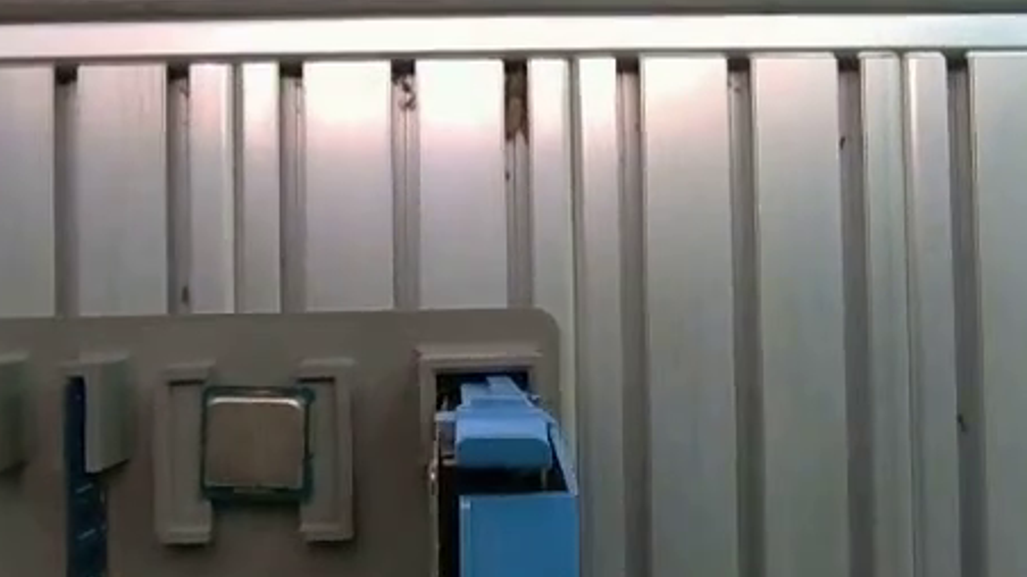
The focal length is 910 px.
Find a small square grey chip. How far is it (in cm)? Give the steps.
Pixel: (255, 425)
Edge pixels: (256, 389), (256, 494)
Size in the image = 494 - 389 = 105 px
Real size ~ 3.4 cm
Distance from the camera = focal length * real size / size in the image = 910 * 3.4 / 105 = 29.5 cm
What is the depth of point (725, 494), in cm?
31.8
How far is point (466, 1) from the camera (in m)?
0.33
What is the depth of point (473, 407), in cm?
17.3
